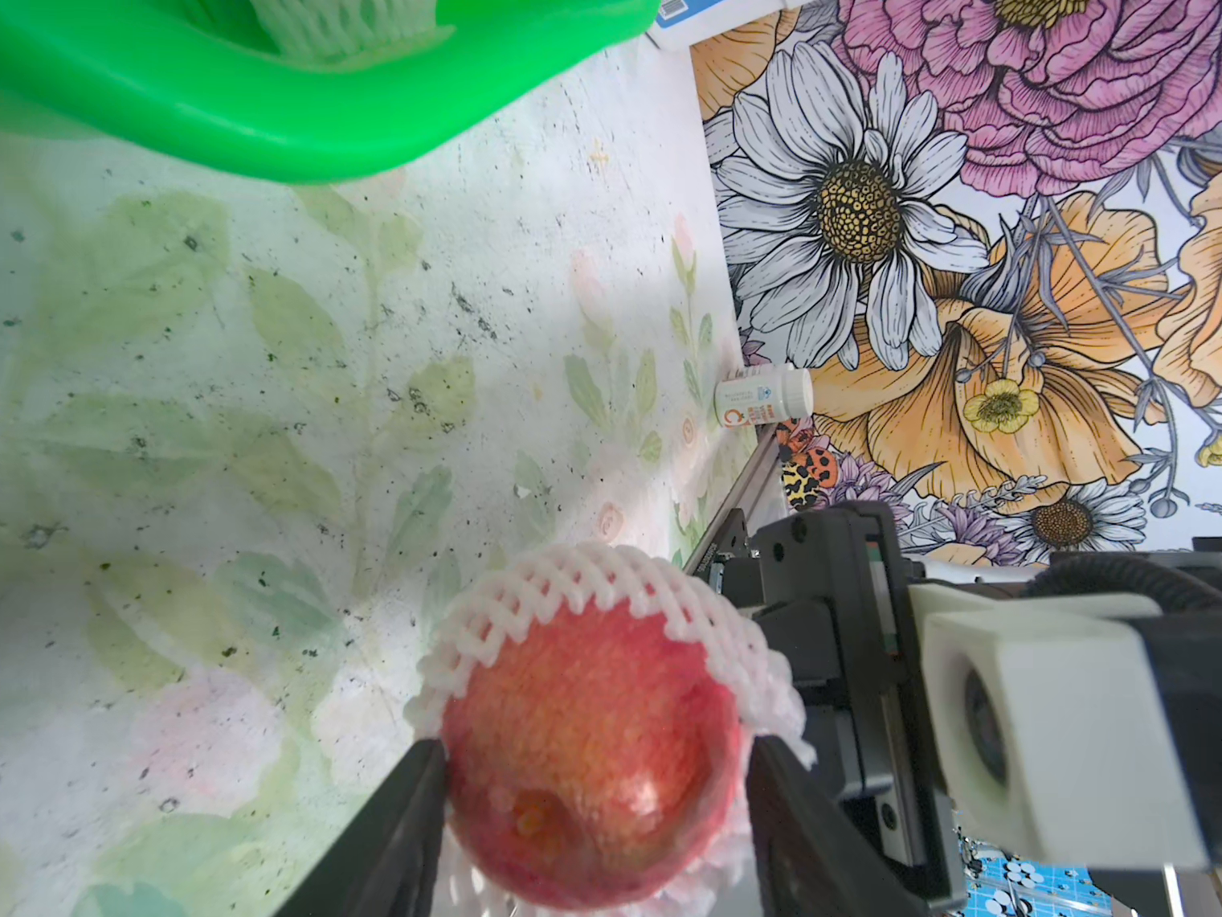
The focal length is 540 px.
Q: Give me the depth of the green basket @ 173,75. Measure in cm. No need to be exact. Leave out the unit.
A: 7
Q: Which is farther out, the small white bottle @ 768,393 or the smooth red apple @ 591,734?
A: small white bottle
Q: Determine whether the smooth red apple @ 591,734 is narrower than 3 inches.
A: Yep.
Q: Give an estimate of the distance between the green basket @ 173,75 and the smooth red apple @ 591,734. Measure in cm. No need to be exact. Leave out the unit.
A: 10
